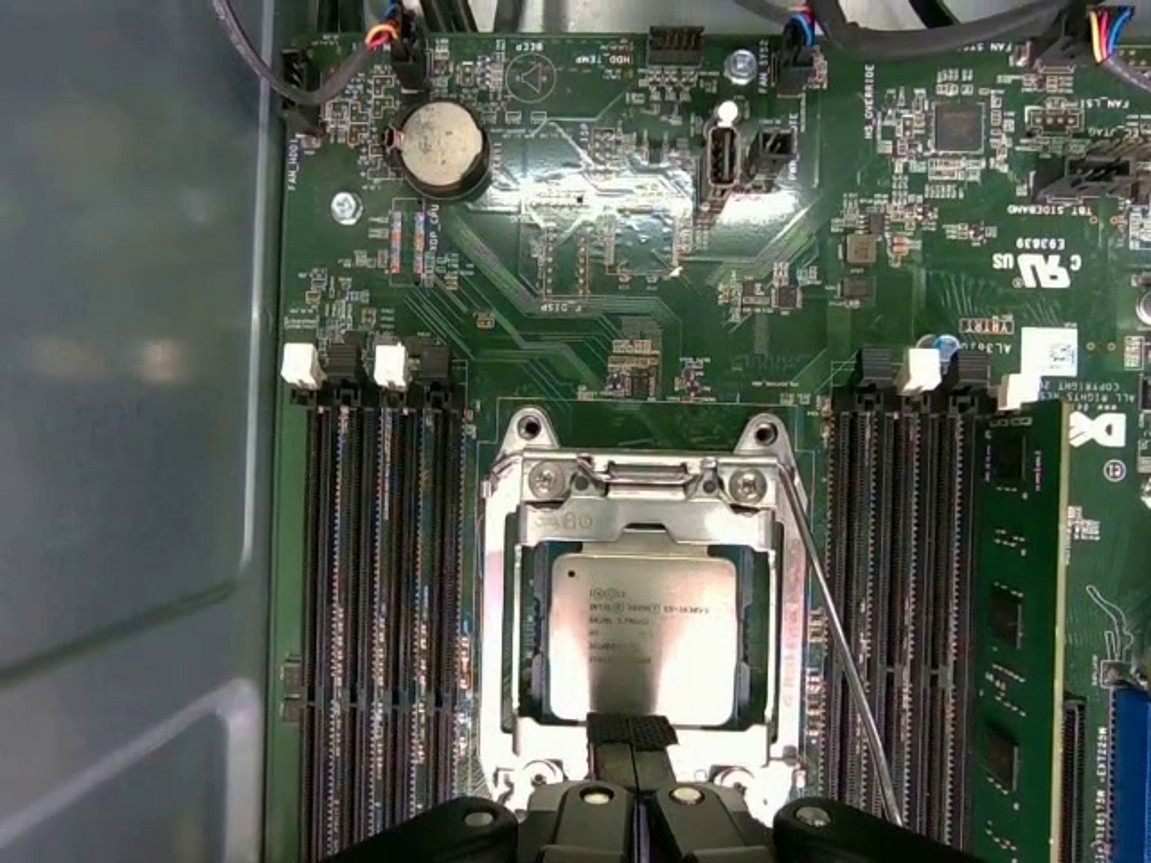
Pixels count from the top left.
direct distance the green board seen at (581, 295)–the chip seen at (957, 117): 9.9 centimetres.
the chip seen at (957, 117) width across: 1.1 centimetres.
